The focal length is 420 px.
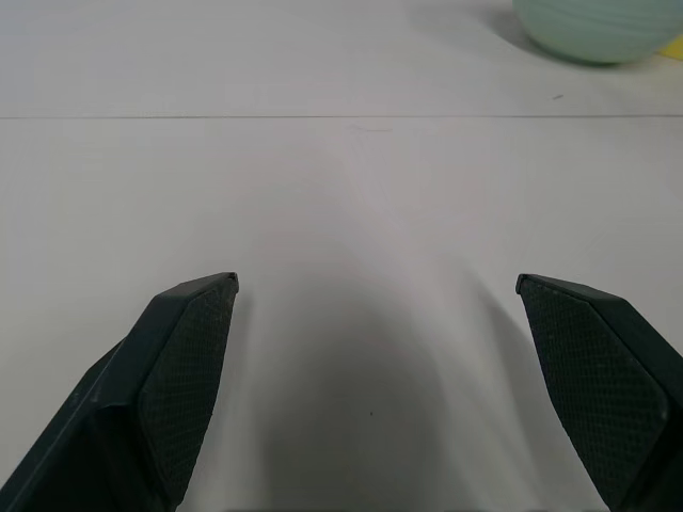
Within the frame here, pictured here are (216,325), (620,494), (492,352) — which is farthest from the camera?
(492,352)

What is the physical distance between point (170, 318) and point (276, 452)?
4.7cm

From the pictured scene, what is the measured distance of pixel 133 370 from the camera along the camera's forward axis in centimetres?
6.1

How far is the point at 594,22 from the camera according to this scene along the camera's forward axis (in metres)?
0.259

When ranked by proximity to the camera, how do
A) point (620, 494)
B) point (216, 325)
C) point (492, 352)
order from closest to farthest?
point (620, 494) < point (216, 325) < point (492, 352)

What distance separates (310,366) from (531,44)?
31.9cm

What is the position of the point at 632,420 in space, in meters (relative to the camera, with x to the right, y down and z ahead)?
(0.043, 0.024, 0.062)

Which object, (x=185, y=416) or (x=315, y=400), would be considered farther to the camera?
(x=315, y=400)

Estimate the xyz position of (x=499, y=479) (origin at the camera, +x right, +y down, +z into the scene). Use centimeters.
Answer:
(3.7, 5.2, 9.8)

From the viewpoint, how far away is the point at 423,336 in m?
0.124

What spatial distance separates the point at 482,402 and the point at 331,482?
0.046m

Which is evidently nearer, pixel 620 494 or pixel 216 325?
pixel 620 494

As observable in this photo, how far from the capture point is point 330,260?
0.140 metres

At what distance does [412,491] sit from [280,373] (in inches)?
1.67

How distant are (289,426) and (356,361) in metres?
0.025

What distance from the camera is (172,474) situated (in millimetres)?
66

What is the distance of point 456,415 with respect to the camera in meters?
0.110

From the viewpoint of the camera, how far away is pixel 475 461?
3.94 inches

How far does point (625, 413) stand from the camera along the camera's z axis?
0.208 feet

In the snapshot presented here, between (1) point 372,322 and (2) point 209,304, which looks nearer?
(2) point 209,304

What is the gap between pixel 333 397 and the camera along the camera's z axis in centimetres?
10.8

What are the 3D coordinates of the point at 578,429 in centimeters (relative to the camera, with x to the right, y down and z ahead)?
(4.3, 3.1, 7.6)

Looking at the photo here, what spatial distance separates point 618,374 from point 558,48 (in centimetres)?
29.7
